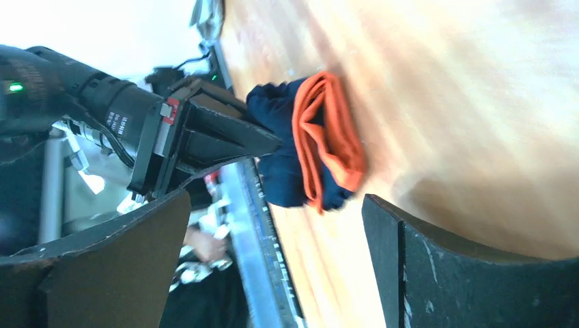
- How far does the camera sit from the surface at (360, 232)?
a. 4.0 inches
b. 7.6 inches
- b
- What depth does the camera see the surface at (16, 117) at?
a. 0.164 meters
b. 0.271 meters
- a
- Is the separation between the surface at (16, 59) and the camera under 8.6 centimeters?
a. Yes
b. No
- b
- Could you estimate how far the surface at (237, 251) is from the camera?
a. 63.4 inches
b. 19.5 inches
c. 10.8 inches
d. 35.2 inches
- d
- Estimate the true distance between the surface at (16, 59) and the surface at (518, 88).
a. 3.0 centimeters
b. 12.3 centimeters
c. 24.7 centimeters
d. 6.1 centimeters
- c
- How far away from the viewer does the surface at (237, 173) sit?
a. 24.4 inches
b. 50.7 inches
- a
